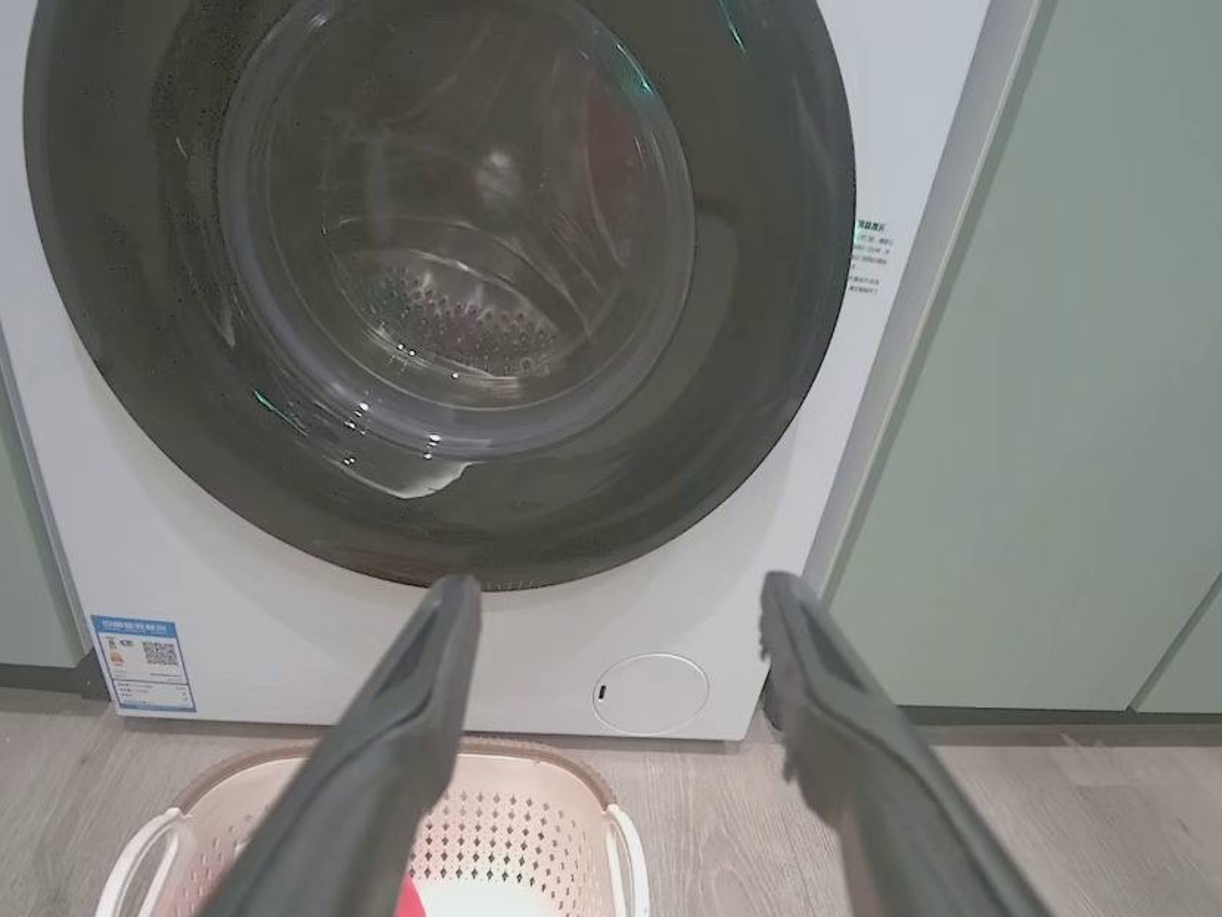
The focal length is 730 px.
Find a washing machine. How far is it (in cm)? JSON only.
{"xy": [445, 255], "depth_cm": 49.5}
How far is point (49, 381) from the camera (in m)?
0.48
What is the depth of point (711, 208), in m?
0.45
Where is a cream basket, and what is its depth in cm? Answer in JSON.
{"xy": [524, 857], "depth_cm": 57.8}
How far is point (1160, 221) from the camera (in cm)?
51.2
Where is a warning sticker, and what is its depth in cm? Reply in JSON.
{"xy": [137, 643], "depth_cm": 60.8}
